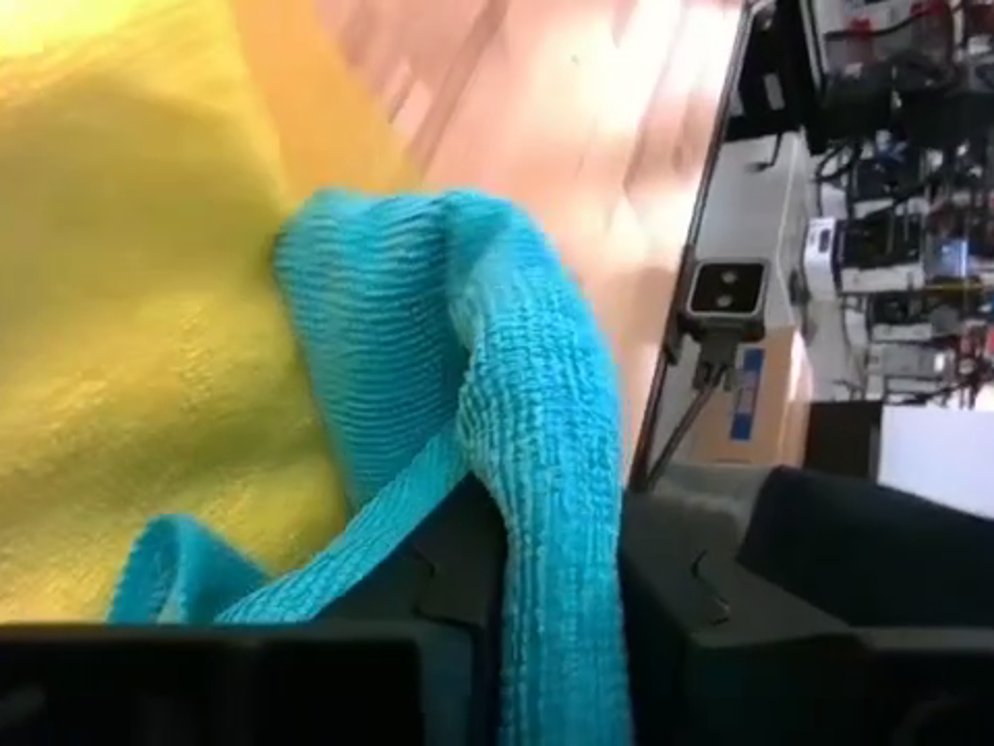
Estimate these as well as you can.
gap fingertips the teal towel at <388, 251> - 0.058 metres.
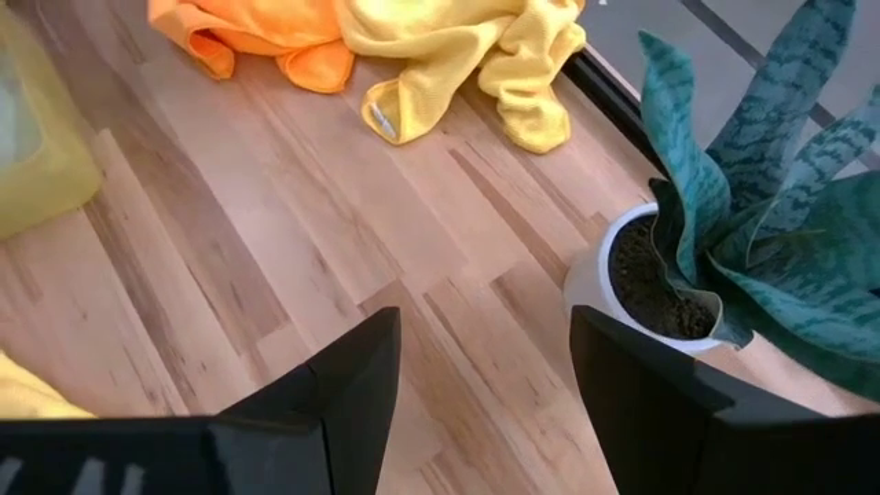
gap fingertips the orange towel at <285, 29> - 0.391 metres.
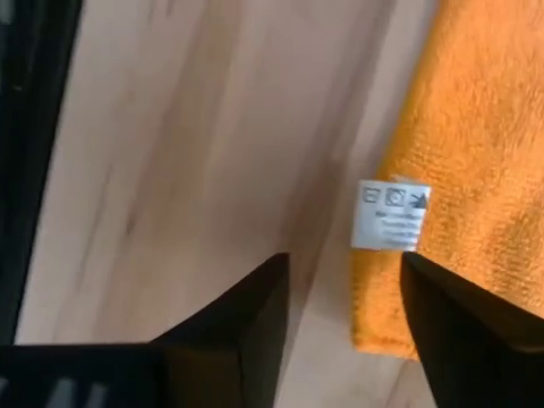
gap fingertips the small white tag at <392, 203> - 0.023 metres.
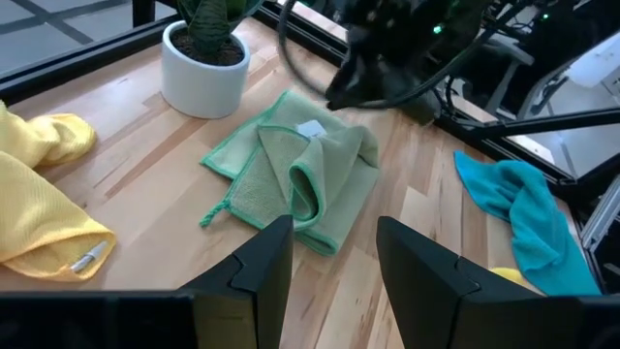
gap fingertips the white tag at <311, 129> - 0.303 metres.
